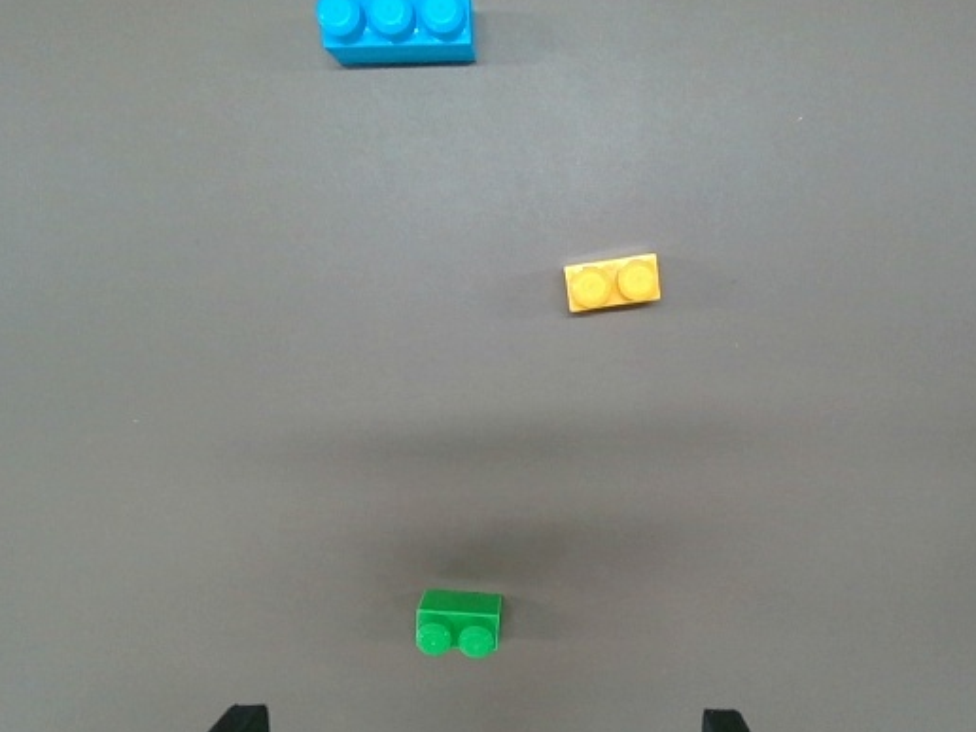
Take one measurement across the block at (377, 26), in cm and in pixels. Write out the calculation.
Real span: about 9.3 cm
Opposite edges: (320, 26), (471, 26)
Span in the image = 471 - 320 = 151 px
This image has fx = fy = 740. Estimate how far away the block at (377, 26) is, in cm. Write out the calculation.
Depth = focal length * real span / span in the image = 740 * 9.3 / 151 = 45.6 cm
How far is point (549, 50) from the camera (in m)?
0.492
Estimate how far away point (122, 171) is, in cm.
51.1
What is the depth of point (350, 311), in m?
0.536
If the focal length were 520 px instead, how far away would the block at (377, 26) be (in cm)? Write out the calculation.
Depth = focal length * real span / span in the image = 520 * 9.3 / 151 = 32.0 cm
